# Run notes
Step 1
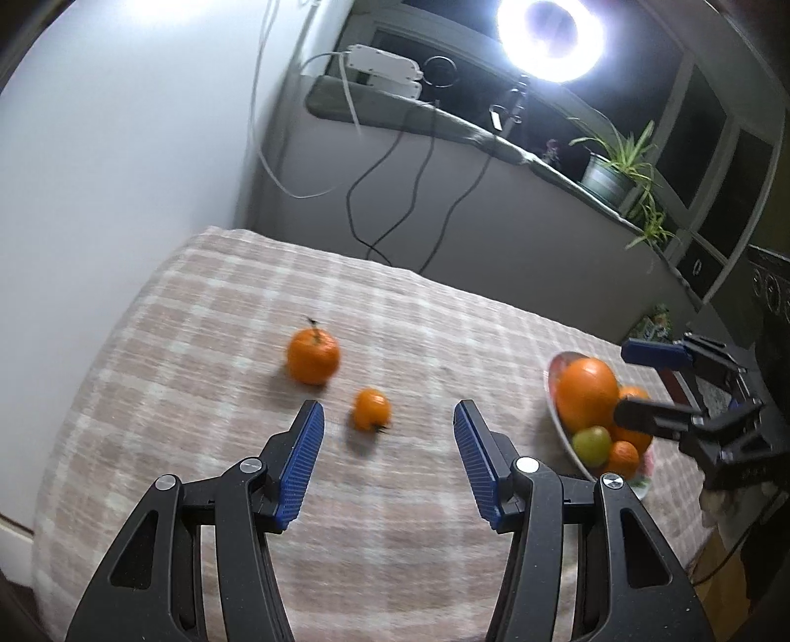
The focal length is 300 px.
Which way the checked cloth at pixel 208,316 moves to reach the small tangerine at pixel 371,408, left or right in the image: right.
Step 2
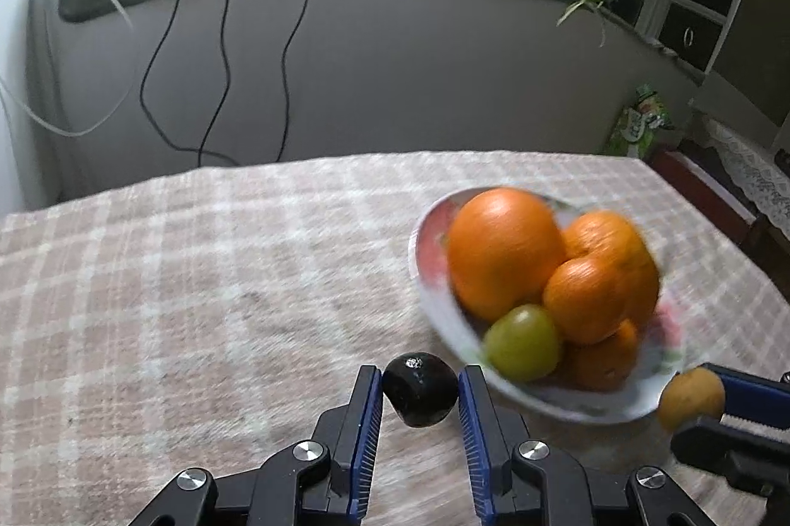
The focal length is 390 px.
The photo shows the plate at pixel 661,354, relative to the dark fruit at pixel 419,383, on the right.
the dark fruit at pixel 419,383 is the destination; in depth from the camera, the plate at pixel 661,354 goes closer
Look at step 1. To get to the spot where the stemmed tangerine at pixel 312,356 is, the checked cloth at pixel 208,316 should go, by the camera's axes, 92 mm right, 26 mm down and 20 mm back.
